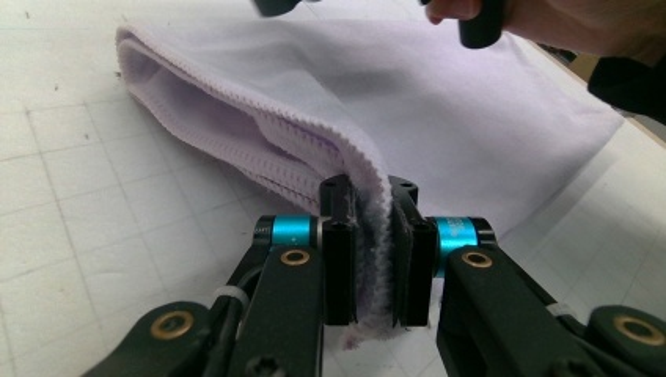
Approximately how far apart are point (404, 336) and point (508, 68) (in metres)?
0.304

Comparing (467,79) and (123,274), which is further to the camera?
(467,79)

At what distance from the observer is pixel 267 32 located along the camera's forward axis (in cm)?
20.6

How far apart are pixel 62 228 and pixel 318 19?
0.234 meters

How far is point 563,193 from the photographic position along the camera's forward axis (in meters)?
0.245

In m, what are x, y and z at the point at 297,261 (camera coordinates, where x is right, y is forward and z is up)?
(-0.007, 0.068, -0.015)

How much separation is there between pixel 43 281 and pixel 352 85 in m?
0.181

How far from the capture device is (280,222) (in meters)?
0.083

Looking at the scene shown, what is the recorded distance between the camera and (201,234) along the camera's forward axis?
0.434 feet

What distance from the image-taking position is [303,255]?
0.231 feet

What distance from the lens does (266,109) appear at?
0.101 meters

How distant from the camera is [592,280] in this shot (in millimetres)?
198

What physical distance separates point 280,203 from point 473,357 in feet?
0.339

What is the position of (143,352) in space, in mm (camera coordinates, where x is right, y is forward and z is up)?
(-28, 50, -24)

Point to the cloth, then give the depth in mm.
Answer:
(373, 236), 91 mm

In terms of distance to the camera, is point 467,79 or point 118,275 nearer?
point 118,275

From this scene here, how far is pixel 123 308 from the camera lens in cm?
10.8

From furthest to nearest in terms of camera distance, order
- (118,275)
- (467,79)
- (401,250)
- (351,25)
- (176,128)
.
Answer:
(467,79), (351,25), (176,128), (118,275), (401,250)
